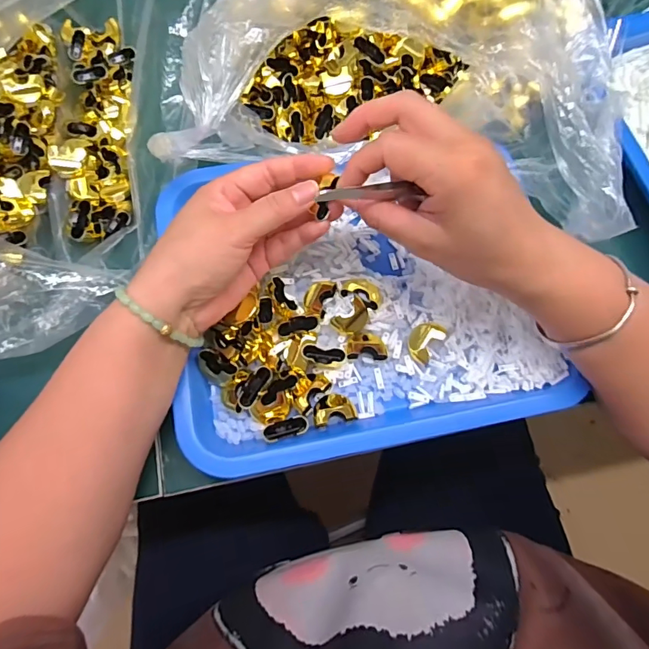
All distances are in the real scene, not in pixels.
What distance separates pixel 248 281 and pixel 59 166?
181mm

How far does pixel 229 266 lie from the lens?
0.860ft

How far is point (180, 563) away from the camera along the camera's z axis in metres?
0.540

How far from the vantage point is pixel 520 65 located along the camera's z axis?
30.5cm

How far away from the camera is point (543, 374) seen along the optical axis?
32.9 centimetres

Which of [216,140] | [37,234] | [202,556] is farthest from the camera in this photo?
[202,556]

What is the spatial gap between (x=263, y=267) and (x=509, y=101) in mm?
241

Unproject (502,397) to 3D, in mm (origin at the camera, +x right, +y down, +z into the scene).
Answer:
(122, 48, 331)

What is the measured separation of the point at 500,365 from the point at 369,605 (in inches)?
6.94

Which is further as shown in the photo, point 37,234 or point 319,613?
point 37,234

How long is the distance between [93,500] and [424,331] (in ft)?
0.760

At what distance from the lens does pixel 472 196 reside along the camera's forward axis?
0.234 m

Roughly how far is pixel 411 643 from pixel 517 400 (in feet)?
0.524

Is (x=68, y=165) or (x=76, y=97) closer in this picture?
(x=68, y=165)

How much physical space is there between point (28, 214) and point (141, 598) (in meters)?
0.422

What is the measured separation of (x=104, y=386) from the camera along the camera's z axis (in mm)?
247

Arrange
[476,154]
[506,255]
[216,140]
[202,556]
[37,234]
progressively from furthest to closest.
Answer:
[202,556]
[216,140]
[37,234]
[506,255]
[476,154]

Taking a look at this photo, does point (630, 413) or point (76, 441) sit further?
point (630, 413)

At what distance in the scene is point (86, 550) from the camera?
0.258 meters

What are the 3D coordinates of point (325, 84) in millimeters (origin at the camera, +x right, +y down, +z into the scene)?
(0, -195, 347)

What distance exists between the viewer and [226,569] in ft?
1.822

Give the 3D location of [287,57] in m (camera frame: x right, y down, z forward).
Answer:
(-0.030, -0.218, 0.345)

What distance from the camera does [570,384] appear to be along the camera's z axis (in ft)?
1.059
